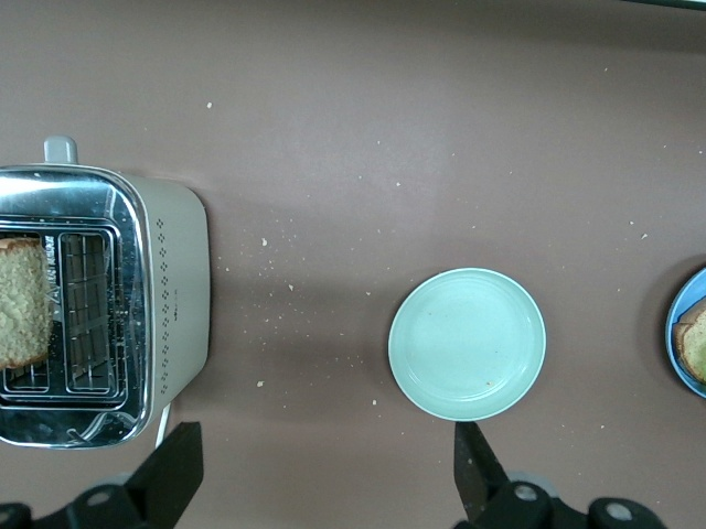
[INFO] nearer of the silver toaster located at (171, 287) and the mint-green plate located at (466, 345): the silver toaster
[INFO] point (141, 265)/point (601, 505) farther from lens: point (141, 265)
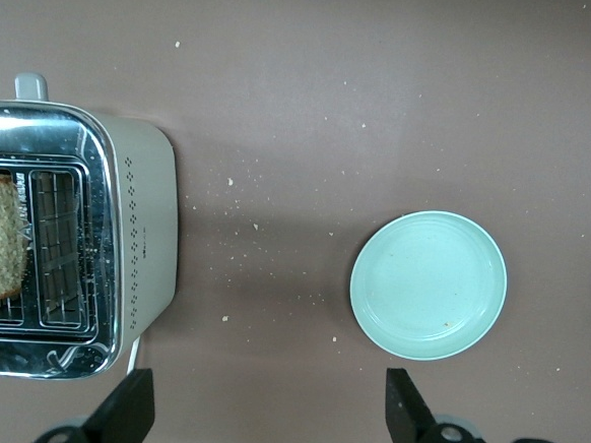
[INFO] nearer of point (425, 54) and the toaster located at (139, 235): the toaster located at (139, 235)
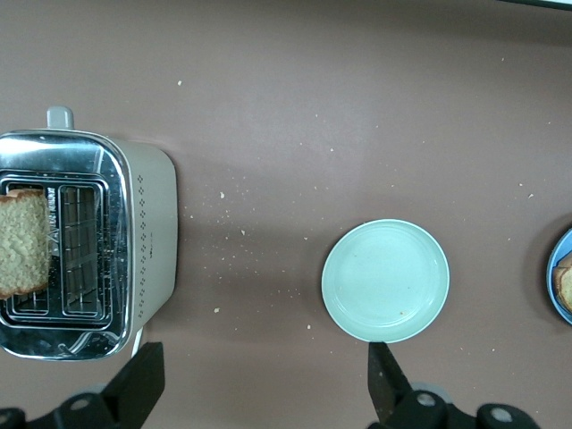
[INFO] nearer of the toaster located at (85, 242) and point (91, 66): the toaster located at (85, 242)
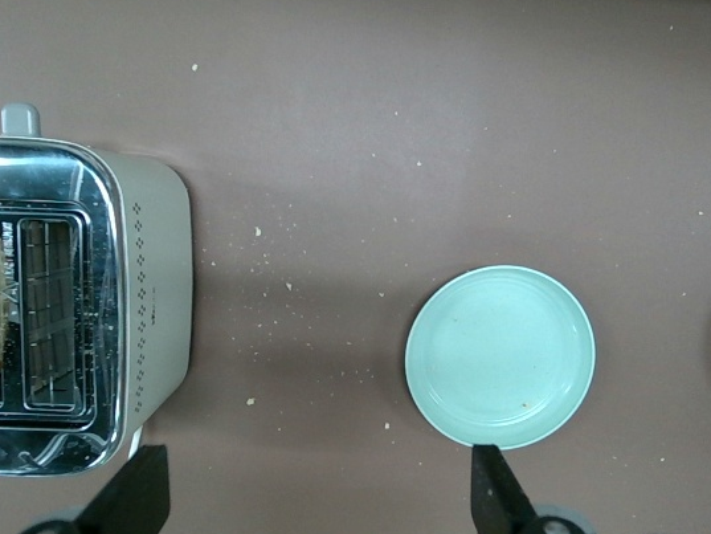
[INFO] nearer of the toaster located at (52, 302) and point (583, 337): the toaster located at (52, 302)
